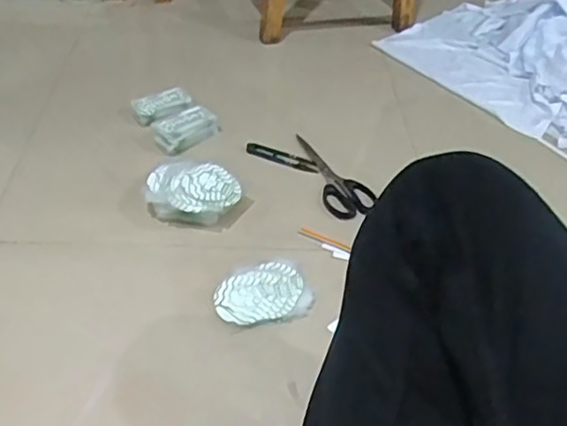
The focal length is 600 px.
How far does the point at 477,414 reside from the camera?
413 mm

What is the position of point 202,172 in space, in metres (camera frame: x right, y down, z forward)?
(-0.106, -0.053, 0.788)

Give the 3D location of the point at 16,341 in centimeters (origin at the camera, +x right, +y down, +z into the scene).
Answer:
(-28.7, 13.8, 64.5)

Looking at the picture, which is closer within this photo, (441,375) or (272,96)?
(441,375)

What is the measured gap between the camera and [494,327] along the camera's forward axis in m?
0.41

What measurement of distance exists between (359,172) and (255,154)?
0.24 metres

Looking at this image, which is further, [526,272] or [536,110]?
[536,110]

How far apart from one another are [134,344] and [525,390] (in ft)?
1.32

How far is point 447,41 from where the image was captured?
121.4 centimetres

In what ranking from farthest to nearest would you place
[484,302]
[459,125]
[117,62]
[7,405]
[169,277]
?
[117,62] → [459,125] → [169,277] → [7,405] → [484,302]

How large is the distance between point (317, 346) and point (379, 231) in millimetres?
267

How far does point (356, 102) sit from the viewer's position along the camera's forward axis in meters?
1.09

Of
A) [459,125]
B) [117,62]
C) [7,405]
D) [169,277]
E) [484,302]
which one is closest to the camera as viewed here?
[484,302]

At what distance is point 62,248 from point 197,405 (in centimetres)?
28.9

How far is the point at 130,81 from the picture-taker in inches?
47.74

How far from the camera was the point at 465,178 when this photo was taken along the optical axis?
456 mm

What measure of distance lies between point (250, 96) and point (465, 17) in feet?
1.68

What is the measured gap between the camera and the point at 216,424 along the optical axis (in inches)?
23.18

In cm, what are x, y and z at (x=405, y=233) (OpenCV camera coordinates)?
(8.9, 1.5, 43.6)

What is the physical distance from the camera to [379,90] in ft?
3.54

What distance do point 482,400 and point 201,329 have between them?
34.0 centimetres

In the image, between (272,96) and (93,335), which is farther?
(272,96)

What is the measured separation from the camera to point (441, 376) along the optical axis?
16.49 inches
